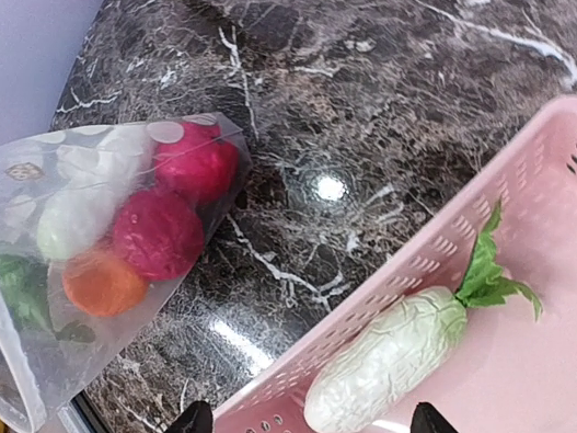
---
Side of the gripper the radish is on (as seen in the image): right
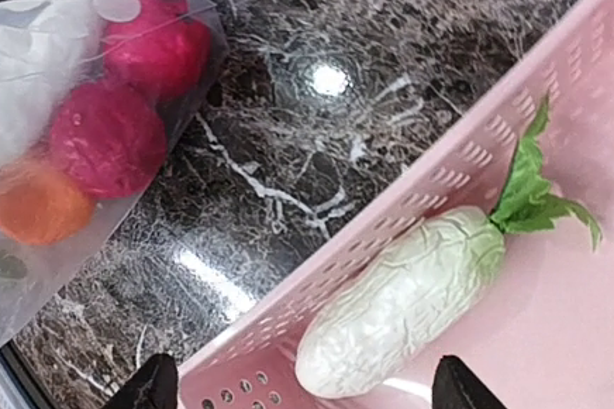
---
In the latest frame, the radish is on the right.
